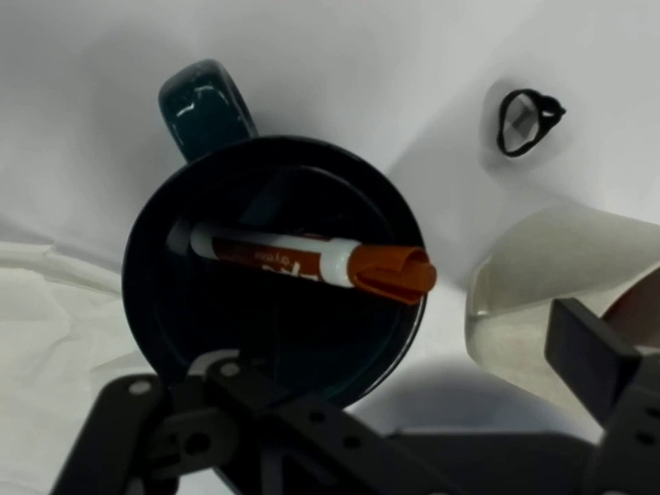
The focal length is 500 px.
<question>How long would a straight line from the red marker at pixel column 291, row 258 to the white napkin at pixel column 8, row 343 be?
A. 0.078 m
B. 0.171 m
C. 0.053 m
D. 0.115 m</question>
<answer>B.</answer>
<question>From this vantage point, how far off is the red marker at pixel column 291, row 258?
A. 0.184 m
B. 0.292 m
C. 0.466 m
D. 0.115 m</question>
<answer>A.</answer>
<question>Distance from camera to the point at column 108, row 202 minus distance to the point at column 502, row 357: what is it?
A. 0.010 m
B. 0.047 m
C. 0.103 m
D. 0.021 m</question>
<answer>B.</answer>
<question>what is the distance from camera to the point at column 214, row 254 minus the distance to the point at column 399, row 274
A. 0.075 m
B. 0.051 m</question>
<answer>B.</answer>
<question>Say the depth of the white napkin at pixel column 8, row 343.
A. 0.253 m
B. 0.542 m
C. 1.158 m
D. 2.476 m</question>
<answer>A.</answer>
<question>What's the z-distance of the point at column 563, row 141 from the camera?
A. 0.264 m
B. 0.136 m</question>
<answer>A.</answer>
